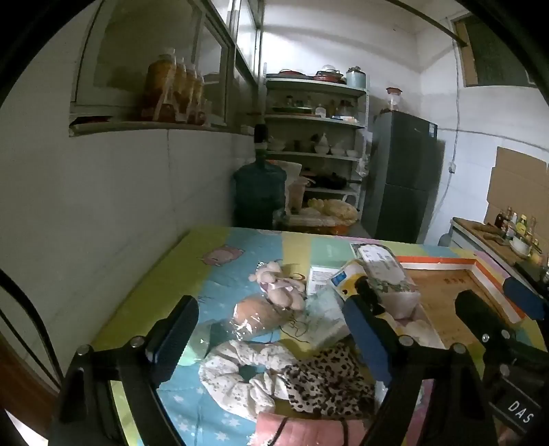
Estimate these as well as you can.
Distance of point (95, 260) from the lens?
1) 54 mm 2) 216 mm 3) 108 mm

2) 216 mm

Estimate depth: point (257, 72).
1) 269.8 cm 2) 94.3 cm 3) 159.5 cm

3) 159.5 cm

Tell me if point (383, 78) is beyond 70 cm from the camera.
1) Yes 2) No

1) Yes

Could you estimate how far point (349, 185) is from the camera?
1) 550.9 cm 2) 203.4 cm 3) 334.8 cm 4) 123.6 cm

2) 203.4 cm

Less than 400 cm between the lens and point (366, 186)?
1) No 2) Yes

2) Yes

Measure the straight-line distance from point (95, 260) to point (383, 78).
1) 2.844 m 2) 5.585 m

1) 2.844 m

